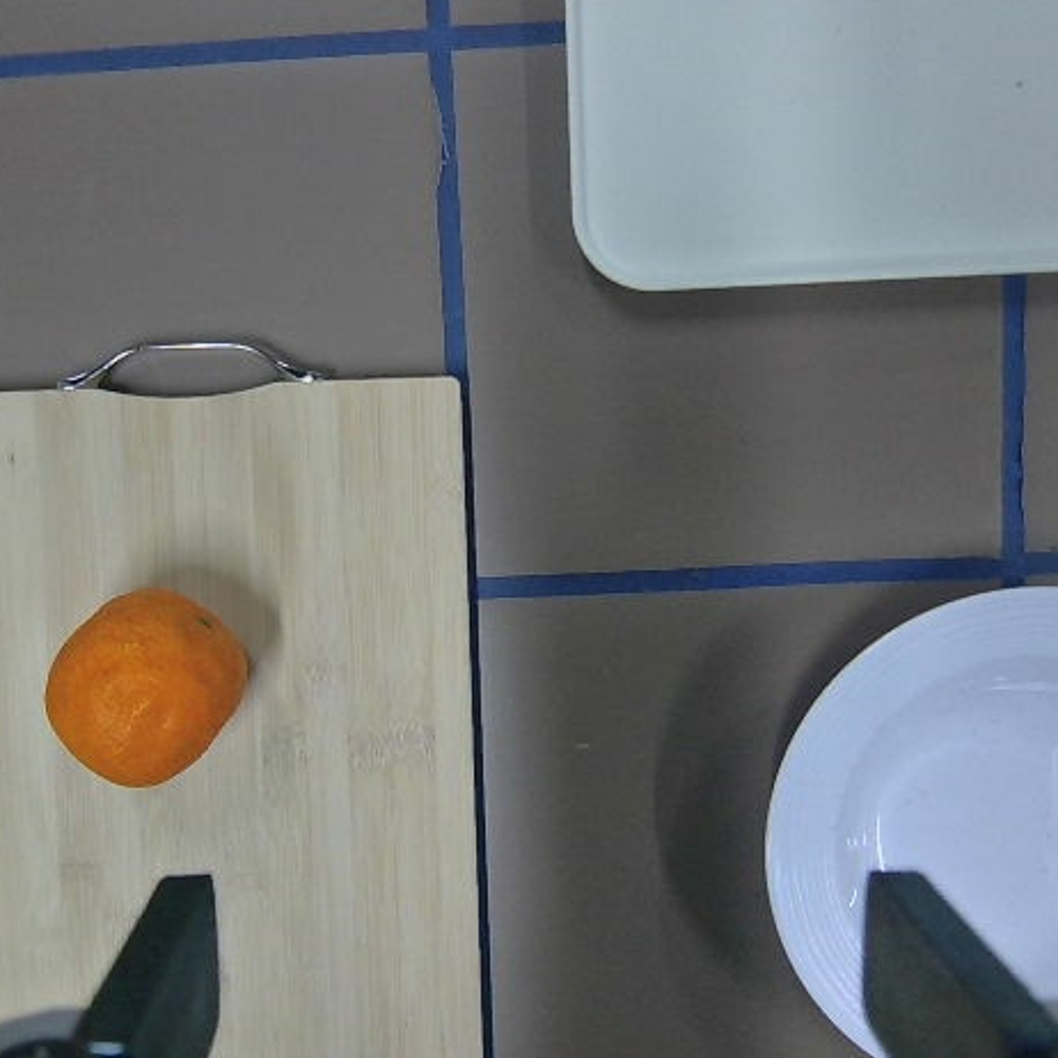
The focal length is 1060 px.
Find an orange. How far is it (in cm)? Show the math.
Position in the image: (147, 685)
Endpoints: (83, 762), (205, 610)
Apparent span = sqrt((205 - 83)^2 + (762 - 610)^2) = 195 px
Physical span: about 7.7 cm
Distance from the camera = focal length * physical span / apparent span = 1060 * 7.7 / 195 = 41.9 cm
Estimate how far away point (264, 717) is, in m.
0.48
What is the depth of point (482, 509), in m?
0.47
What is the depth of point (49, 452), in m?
0.47
